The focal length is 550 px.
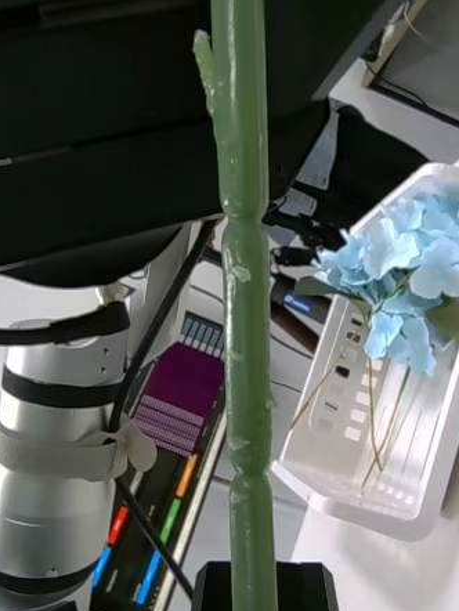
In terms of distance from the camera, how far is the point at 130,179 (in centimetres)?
11.1

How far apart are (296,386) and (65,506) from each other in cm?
202.7

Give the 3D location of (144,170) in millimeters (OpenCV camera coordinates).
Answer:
(-17, -27, 112)

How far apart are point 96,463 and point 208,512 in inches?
80.58

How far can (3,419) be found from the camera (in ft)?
0.985

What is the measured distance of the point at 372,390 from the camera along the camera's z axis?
0.739m

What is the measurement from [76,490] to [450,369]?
0.418 metres

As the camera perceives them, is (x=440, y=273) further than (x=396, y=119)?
No

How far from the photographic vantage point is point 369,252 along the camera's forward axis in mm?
544

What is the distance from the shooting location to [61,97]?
0.105 m

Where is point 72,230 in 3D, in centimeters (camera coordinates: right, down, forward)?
(-3.1, -1.5, 11.0)

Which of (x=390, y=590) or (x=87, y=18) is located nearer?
(x=87, y=18)

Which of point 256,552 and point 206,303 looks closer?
point 256,552

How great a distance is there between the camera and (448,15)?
7.937 feet

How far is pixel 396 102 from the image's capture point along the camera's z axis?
97.09 inches

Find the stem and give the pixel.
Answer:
(239, 321)

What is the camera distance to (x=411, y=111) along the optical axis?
2471mm

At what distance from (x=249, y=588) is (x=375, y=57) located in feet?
8.289
